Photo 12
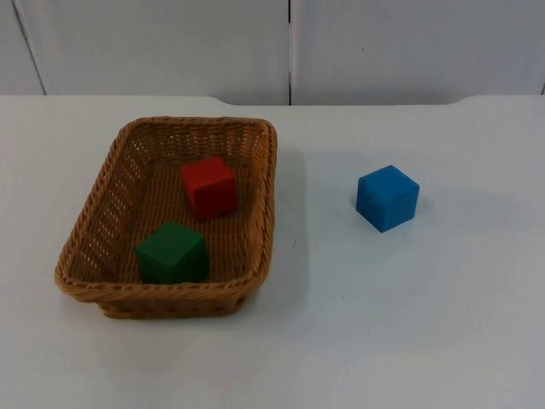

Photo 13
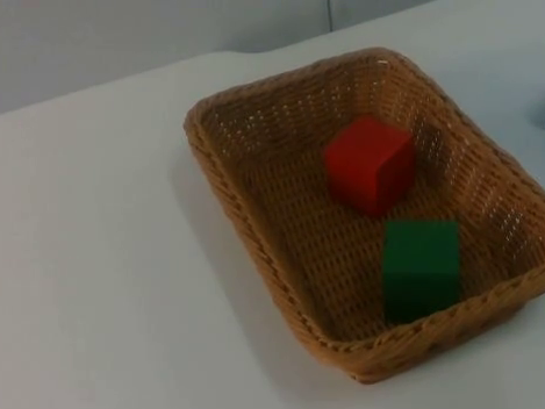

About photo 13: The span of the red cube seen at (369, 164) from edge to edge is 2.9 inches.
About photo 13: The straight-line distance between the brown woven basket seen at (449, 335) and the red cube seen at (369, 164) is 5.9 inches.
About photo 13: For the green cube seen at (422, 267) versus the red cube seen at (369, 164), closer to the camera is the green cube.
